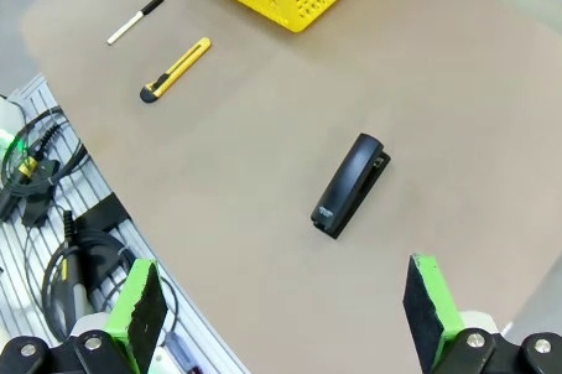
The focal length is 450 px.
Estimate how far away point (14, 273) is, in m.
0.78
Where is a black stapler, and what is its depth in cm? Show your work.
Pixel: (367, 160)
Endpoints: (319, 229), (378, 142)
Apparent span = √((378 - 319)² + (229 - 142)²) = 105 px
Actual span ≈ 11.6 cm
Distance from the camera = focal length · actual span / apparent span = 450 · 11.6 / 105 = 49.7 cm
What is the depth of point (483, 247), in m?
0.44
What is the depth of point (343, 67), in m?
0.62
